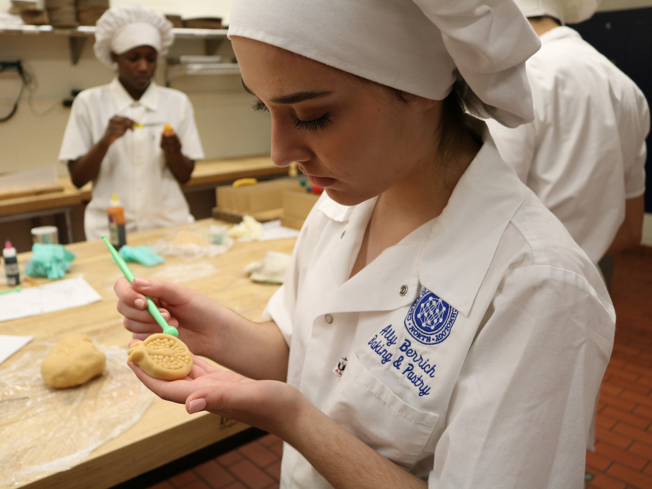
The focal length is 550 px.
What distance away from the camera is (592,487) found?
255cm

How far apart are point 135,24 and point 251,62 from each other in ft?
8.90

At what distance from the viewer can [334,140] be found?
90 cm

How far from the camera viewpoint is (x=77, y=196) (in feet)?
13.3

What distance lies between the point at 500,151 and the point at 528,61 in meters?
0.32

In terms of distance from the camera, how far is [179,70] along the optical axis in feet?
17.9

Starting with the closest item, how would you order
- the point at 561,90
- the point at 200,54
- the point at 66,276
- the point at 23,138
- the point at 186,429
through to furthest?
the point at 186,429 < the point at 561,90 < the point at 66,276 < the point at 23,138 < the point at 200,54

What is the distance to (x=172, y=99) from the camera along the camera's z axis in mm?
3571

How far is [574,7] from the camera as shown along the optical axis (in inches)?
81.6

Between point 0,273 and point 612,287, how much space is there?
15.8ft

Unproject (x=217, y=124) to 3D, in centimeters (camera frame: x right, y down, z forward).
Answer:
(-119, -132, 598)

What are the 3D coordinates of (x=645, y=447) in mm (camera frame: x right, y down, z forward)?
(1612, 1025, 2779)

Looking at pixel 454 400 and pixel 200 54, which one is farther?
pixel 200 54

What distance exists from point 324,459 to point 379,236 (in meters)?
0.47

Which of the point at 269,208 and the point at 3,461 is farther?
the point at 269,208

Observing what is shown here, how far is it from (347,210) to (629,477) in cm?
224

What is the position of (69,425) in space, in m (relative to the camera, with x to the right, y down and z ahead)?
(-0.59, 0.41, 1.24)

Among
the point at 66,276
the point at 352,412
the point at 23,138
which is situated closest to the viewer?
the point at 352,412

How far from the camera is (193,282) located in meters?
2.22

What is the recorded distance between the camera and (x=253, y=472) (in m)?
2.66

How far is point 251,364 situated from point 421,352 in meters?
0.49

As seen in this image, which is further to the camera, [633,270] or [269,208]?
[633,270]

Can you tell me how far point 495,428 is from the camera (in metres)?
0.82
